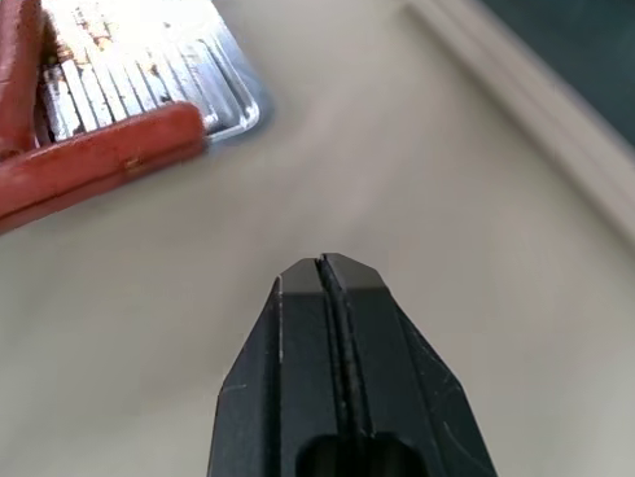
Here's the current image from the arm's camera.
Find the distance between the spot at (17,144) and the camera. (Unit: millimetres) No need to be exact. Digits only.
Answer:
217
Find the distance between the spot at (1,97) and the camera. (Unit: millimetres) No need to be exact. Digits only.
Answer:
225
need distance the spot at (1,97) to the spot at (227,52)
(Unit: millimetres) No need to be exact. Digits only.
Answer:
115
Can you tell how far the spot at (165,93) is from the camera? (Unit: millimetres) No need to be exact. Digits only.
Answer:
261
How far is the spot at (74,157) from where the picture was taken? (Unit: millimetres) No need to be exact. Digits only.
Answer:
208
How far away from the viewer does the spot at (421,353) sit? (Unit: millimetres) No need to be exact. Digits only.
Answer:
69
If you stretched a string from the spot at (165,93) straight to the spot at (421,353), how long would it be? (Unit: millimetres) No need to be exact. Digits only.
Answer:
231
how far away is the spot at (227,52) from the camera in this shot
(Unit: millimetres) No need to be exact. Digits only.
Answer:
278
